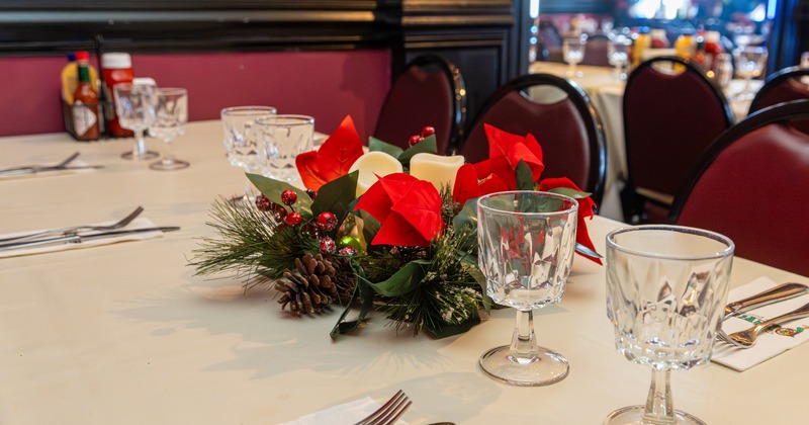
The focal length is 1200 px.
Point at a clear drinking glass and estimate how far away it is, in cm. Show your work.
Position in the image: (526, 274)
Endpoints: (524, 384), (526, 191)
Apparent size = sqrt((526 - 524)^2 + (384 - 191)^2) = 193 px
Real size: about 16.4 cm
Distance = focal length * real size / apparent size = 1200 * 16.4 / 193 = 102.0 cm
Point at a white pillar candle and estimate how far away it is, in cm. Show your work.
Position in the image: (436, 168)
Endpoints: (411, 166), (457, 171)
Apparent size = sqrt((457 - 411)^2 + (171 - 166)^2) = 46 px
Real size: about 4.7 cm
Distance = focal length * real size / apparent size = 1200 * 4.7 / 46 = 122.6 cm
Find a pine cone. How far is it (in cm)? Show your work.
Position in the image: (307, 285)
Endpoints: (283, 309), (330, 261)
Apparent size = sqrt((330 - 283)^2 + (309 - 261)^2) = 67 px
Real size: about 6.4 cm
Distance = focal length * real size / apparent size = 1200 * 6.4 / 67 = 114.6 cm
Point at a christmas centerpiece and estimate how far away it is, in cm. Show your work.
Position in the image: (379, 230)
Endpoints: (194, 257), (589, 199)
Apparent size = sqrt((589 - 194)^2 + (257 - 199)^2) = 399 px
Real size: about 38.8 cm
Distance = focal length * real size / apparent size = 1200 * 38.8 / 399 = 116.7 cm
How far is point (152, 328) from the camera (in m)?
1.144
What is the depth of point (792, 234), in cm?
137.4
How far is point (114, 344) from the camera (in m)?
1.108
